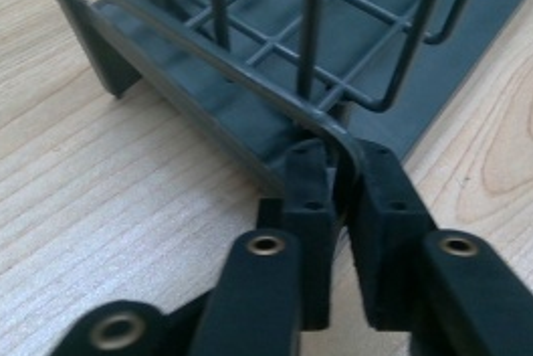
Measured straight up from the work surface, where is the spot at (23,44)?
~0.000 m
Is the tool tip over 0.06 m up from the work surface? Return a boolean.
false
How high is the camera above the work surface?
~0.121 m
